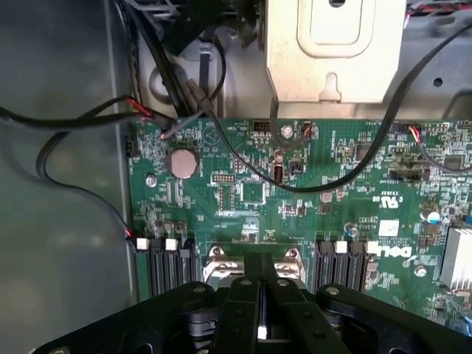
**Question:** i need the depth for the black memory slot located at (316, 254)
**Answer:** 20.9 centimeters from the camera.

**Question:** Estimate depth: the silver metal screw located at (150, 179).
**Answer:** Somewhere near 20.8 centimeters.

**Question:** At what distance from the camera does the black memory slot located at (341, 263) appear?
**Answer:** About 20.9 centimeters from the camera.

